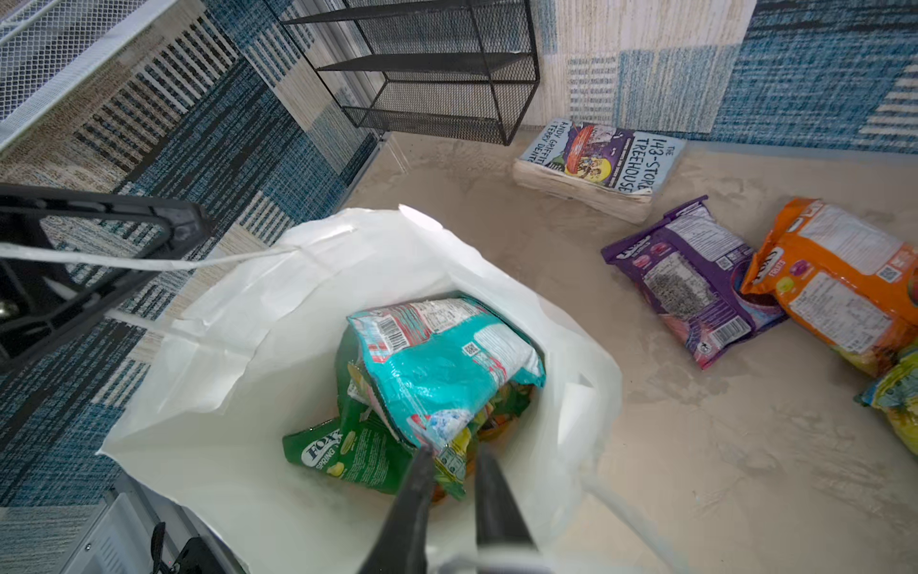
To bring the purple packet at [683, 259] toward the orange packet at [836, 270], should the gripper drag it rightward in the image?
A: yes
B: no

A

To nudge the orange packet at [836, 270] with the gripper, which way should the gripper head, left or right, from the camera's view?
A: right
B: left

A

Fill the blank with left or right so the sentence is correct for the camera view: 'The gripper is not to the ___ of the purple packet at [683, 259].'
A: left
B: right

B

